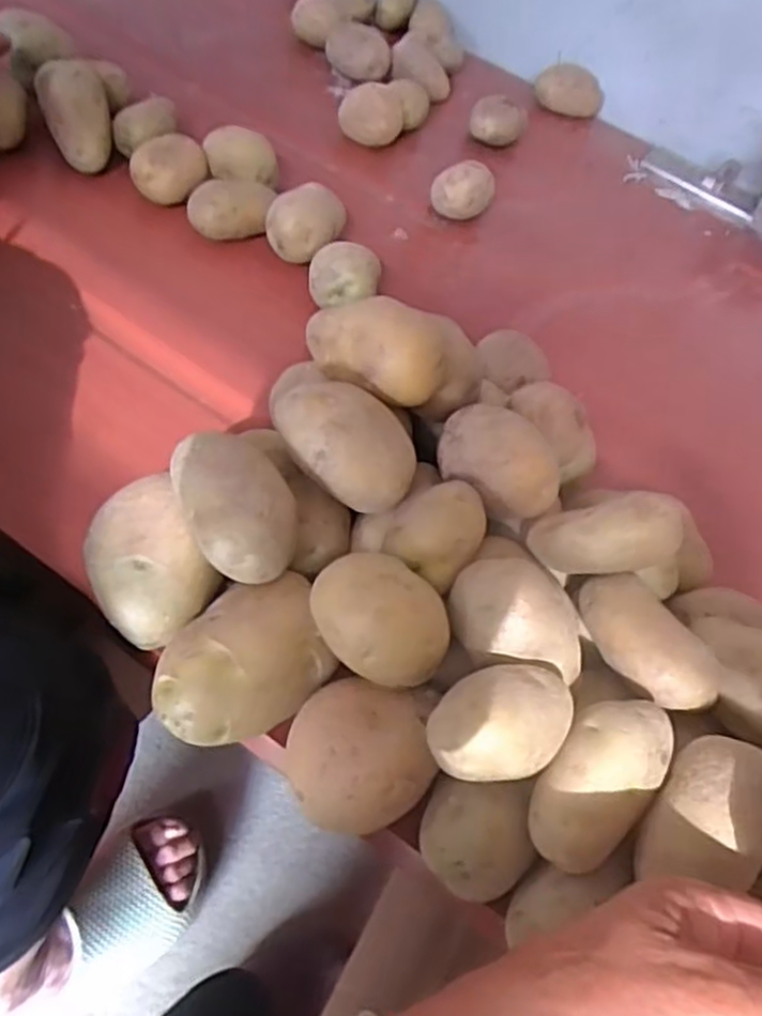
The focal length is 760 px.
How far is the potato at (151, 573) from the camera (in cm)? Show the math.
Opposite edges: (111, 496), (179, 629)
Physical size ≈ 7.1 cm
Size in pixels = √((179 - 111)² + (629 - 496)²) = 149 px
Depth = focal length × physical size / size in pixels = 760 × 7.1 / 149 = 36.2 cm
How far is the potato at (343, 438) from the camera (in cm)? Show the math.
Opposite edges: (292, 387), (403, 499)
Physical size ≈ 7.9 cm
Size in pixels = √((403 - 292)² + (499 - 387)²) = 158 px
Depth = focal length × physical size / size in pixels = 760 × 7.9 / 158 = 38.0 cm
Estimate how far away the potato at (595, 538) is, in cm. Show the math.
Opposite edges: (525, 541), (683, 527)
Physical size ≈ 7.7 cm
Size in pixels = √((683 - 525)² + (541 - 527)²) = 159 px
Depth = focal length × physical size / size in pixels = 760 × 7.7 / 159 = 36.8 cm
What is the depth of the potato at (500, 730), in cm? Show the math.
Opposite edges: (426, 723), (571, 722)
Physical size ≈ 5.7 cm
Size in pixels = √((571 - 426)² + (723 - 722)²) = 145 px
Depth = focal length × physical size / size in pixels = 760 × 5.7 / 145 = 29.9 cm
